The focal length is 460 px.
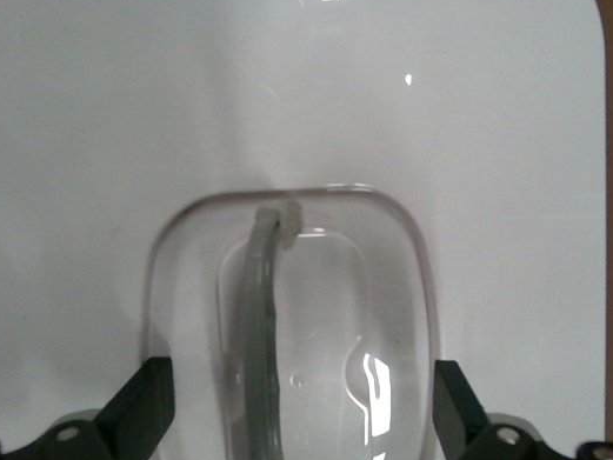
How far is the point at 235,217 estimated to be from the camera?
0.15 metres

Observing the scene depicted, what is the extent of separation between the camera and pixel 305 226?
0.504 ft

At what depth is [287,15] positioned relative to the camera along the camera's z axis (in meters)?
0.14

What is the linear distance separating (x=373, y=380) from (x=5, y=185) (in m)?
0.14

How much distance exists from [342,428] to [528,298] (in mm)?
86

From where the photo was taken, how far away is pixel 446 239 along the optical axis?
163 mm

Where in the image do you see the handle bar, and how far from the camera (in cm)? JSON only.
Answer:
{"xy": [260, 328], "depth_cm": 15.6}

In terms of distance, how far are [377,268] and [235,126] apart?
0.223 ft

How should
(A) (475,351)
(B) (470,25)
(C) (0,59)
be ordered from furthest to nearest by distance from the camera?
1. (A) (475,351)
2. (B) (470,25)
3. (C) (0,59)

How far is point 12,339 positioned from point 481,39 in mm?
179

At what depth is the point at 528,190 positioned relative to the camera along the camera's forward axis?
0.17 meters

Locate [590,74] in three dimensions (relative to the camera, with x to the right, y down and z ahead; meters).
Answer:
(0.106, -0.058, 0.161)

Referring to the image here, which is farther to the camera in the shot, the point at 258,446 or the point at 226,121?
the point at 258,446

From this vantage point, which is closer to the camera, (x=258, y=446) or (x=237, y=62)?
(x=237, y=62)

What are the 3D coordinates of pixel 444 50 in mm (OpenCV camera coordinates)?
(47, -61, 150)

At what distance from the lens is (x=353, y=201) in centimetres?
15.4

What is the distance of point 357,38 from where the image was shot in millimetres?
145

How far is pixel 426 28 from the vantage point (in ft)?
0.48
